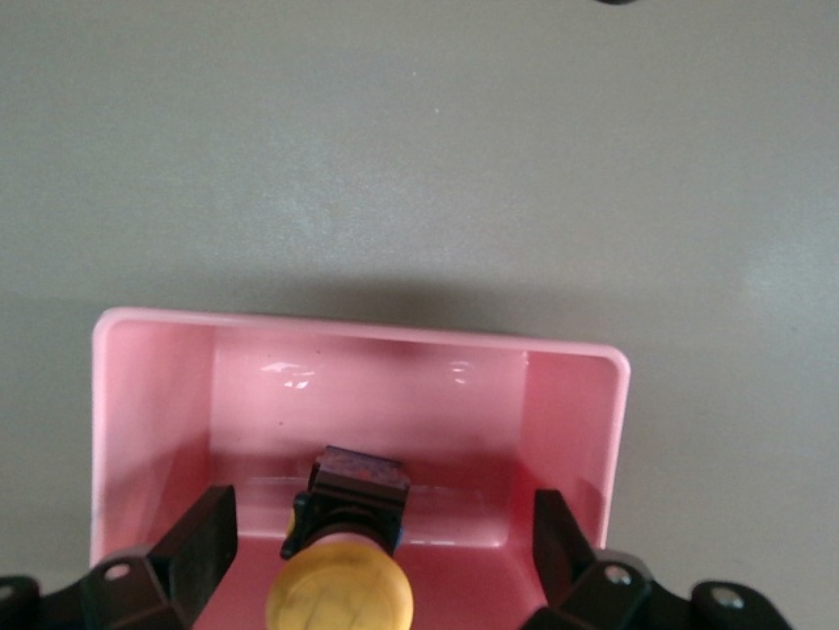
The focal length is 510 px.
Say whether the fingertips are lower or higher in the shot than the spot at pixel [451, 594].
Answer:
higher
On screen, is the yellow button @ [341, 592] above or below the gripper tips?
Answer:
below
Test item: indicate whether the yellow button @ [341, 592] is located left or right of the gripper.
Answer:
left
